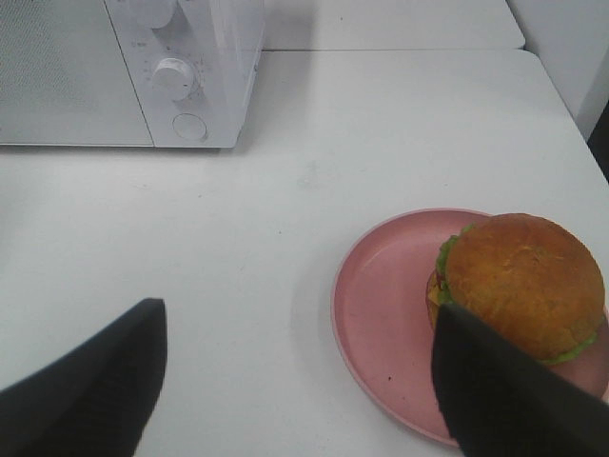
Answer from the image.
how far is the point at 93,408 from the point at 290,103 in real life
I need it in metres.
Estimated: 0.550 metres.

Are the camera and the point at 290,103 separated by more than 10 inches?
Yes

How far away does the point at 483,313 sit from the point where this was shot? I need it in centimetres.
Depth: 31.9 centimetres.

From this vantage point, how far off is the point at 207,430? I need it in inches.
Depth: 13.5 inches.

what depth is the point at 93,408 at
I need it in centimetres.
Looks like 7.5 centimetres.

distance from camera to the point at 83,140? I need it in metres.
Depth: 0.525 metres.

